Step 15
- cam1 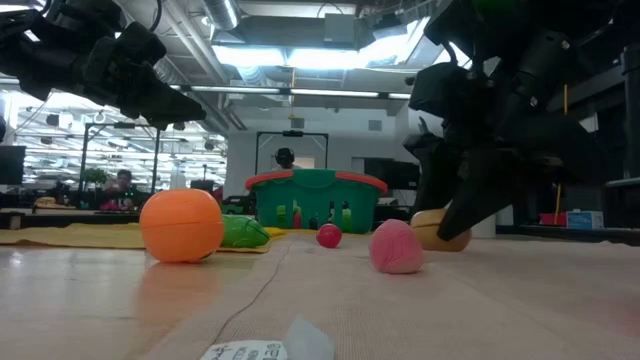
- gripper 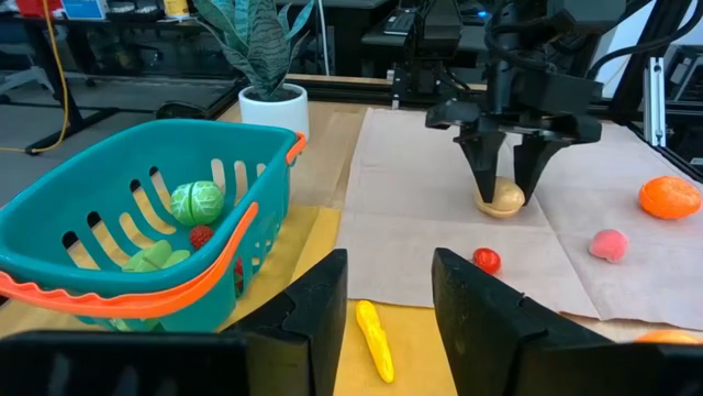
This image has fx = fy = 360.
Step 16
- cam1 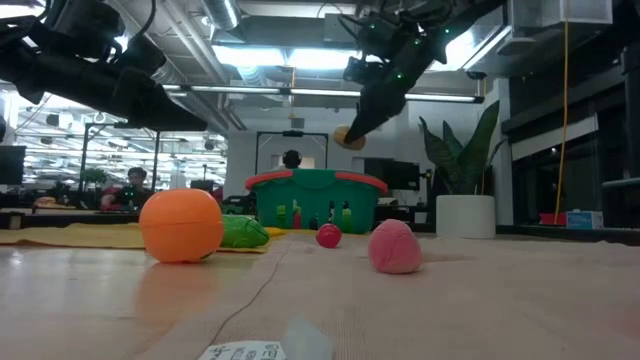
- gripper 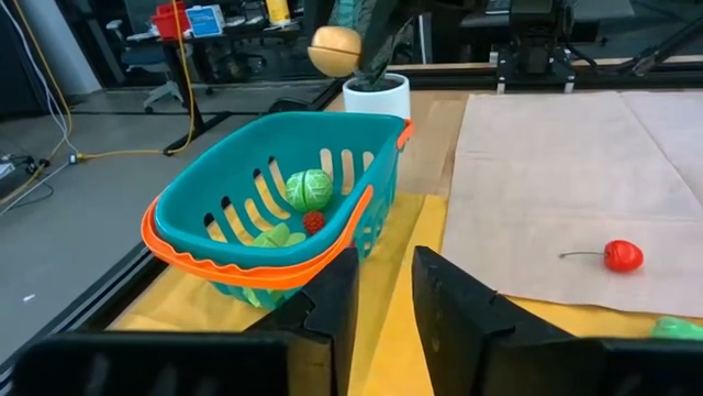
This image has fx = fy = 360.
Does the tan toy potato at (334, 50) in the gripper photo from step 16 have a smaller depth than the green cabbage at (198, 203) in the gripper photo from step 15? yes
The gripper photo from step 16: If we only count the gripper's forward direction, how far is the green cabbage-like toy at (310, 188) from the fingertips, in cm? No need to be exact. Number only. 26
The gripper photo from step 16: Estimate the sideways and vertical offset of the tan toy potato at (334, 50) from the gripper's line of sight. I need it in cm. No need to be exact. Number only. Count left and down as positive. (3, -7)
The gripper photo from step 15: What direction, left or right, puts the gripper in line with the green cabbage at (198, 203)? left
